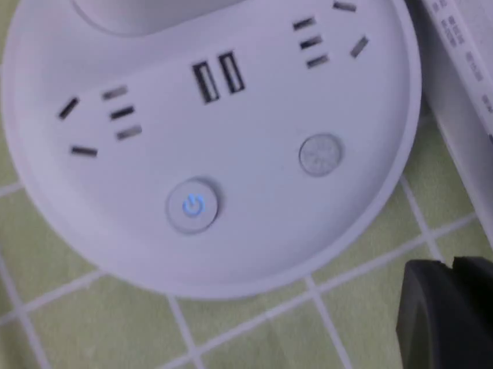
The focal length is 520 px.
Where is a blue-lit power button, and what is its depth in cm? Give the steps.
Position in the image: (191, 200)
Endpoints: (185, 182), (199, 232)
Size in pixels = sqrt((199 - 185)^2 + (232 - 182)^2) = 52 px
Real size: about 1.6 cm
Distance from the camera = focal length * real size / size in pixels = 520 * 1.6 / 52 = 16.0 cm
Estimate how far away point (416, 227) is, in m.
0.19
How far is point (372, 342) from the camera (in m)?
0.19
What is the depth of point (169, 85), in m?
0.16
